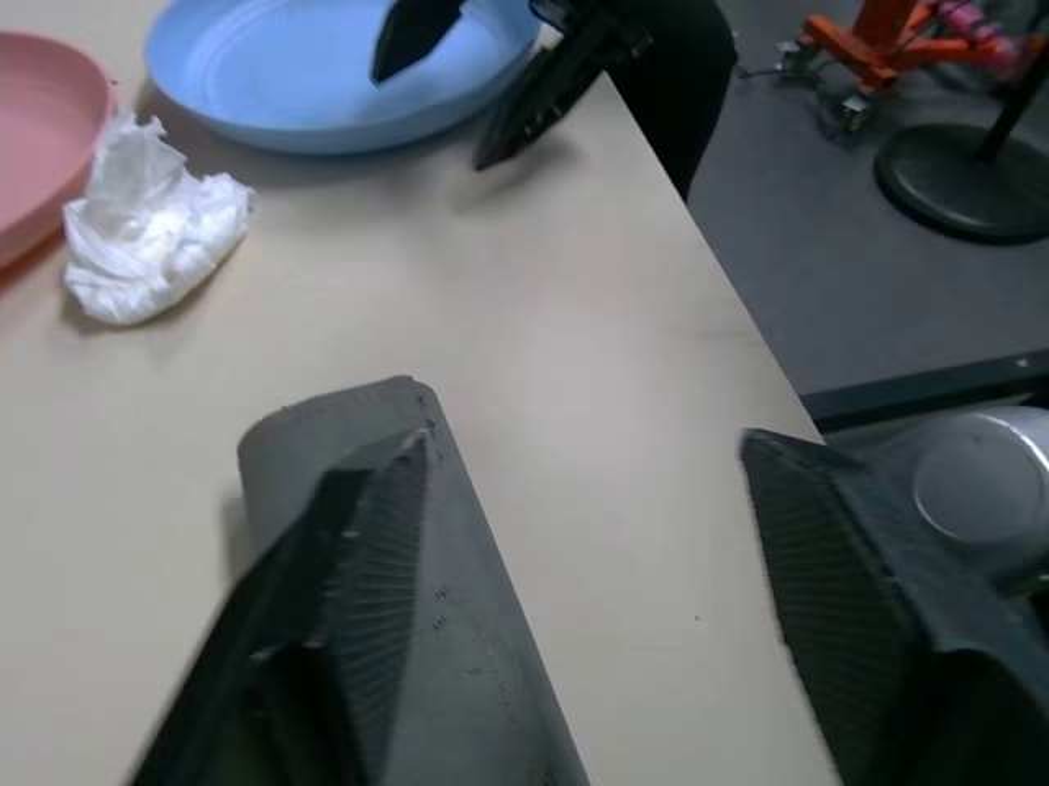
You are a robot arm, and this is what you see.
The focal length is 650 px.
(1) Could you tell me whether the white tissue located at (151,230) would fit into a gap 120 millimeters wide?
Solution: yes
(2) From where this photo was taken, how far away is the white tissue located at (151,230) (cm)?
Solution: approx. 24.4 centimeters
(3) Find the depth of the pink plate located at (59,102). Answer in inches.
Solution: approx. 12.1 inches
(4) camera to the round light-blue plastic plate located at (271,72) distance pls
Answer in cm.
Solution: approx. 33.3 centimeters
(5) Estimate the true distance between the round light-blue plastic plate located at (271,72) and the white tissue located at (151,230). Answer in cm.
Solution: approx. 13.8 centimeters
